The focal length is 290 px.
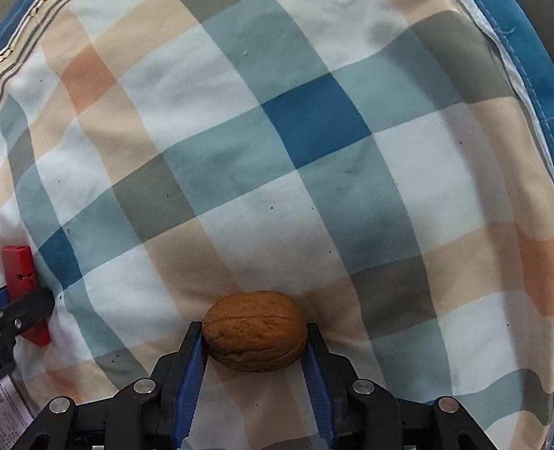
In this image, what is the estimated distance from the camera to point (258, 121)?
0.11m

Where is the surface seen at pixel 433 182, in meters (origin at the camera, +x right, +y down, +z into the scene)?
(0.061, -0.018, 0.100)

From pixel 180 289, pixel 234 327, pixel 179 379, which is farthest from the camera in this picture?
pixel 180 289

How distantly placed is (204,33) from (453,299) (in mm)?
153

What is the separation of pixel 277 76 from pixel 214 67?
2.6 centimetres

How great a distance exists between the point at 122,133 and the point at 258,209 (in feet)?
0.24

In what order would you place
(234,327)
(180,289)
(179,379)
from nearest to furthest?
(179,379) → (234,327) → (180,289)

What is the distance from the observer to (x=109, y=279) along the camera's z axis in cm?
13.1

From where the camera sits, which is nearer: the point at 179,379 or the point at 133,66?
the point at 179,379

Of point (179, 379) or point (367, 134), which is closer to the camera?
point (179, 379)

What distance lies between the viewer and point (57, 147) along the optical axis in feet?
0.41

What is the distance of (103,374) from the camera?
0.468 ft

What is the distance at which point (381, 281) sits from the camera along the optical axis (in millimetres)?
113

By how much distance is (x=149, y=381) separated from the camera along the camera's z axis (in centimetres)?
7.0

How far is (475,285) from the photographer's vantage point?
3.96 inches

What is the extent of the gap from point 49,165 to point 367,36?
0.17 meters

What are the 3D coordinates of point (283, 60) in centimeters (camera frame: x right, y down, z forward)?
(0.4, -6.5, 10.2)

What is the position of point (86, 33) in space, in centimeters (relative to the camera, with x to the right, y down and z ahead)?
(-9.9, -11.0, 10.9)

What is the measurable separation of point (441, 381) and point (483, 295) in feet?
0.15

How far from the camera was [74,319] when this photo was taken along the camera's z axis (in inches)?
5.57

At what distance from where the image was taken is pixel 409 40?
9.1cm

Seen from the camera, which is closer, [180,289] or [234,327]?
[234,327]

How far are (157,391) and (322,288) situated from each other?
7.6cm
